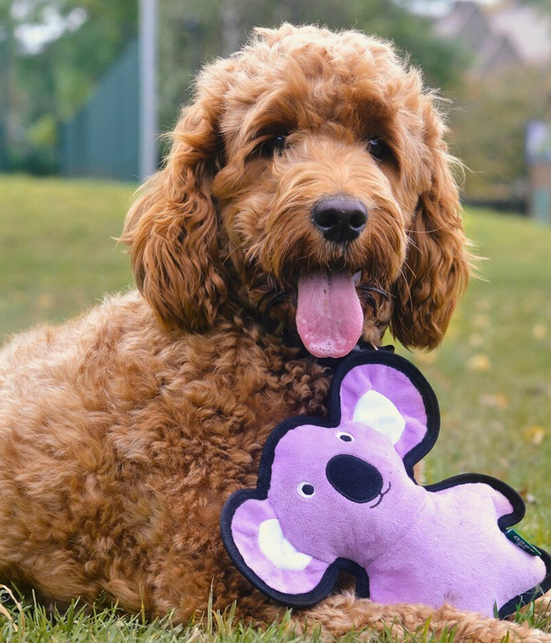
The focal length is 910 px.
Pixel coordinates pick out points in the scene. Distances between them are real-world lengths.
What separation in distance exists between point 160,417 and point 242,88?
3.69 feet

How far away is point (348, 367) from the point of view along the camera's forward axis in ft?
9.54

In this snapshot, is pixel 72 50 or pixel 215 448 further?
pixel 72 50

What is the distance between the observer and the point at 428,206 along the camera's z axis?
3.29 metres

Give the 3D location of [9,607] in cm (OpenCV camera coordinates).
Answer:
(-84, 90, 286)

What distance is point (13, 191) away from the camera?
1838 cm

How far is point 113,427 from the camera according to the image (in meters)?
2.83

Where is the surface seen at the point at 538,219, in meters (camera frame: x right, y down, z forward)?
(16.13, -6.25, 55.81)

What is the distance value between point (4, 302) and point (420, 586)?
351 inches

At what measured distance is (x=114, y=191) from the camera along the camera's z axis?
1918cm

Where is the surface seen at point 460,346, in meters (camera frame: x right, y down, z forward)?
(1.90, 0.26, 9.39)

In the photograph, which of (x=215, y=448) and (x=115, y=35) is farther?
(x=115, y=35)

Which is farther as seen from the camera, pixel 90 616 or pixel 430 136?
pixel 430 136

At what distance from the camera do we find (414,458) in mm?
2918

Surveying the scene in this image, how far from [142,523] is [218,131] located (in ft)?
4.36

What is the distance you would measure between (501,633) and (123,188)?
62.2 ft

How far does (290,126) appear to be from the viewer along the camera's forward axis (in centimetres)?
300

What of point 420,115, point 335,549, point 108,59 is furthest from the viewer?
point 108,59

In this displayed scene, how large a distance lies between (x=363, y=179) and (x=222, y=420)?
0.86 m

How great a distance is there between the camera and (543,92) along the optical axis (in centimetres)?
5053

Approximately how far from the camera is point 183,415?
2791 millimetres

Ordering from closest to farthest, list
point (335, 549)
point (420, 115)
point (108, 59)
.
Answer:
point (335, 549)
point (420, 115)
point (108, 59)

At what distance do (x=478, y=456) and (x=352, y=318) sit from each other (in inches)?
99.3
